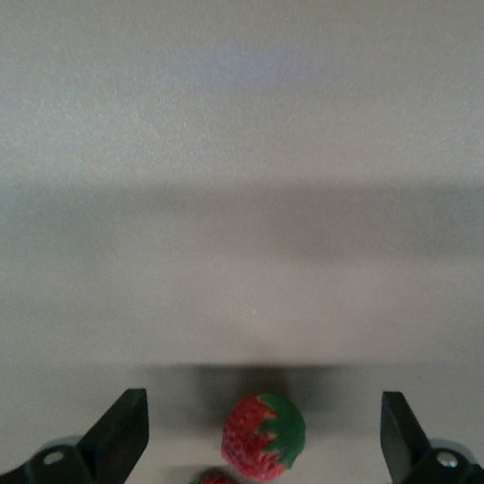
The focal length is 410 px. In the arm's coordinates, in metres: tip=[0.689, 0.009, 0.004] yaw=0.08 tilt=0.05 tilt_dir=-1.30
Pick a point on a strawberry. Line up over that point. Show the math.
Strawberry: at (263, 431)
Where the gripper would land: (268, 399)
Offset right in the picture ≈ -0.001 m
Offset up in the picture ≈ -0.006 m
Picture right, in the arm's axes = (cos(yaw), sin(yaw)) = (cos(0.08), sin(0.08)) = (0.997, 0.080)
Picture up, in the arm's axes = (-sin(yaw), cos(yaw)) = (-0.080, 0.997)
Move = offset right × picture right + offset up × picture up = -0.001 × (0.997, 0.080) + (-0.006) × (-0.080, 0.997) = (-0.001, -0.006) m
Goal = tip + move = (0.689, 0.009) + (-0.001, -0.006) = (0.688, 0.003) m
Length of the move = √((-0.001)² + (-0.006)²) = 0.006 m
Already lined up (within 0.02 m)? 0.006 < 0.02, so yes
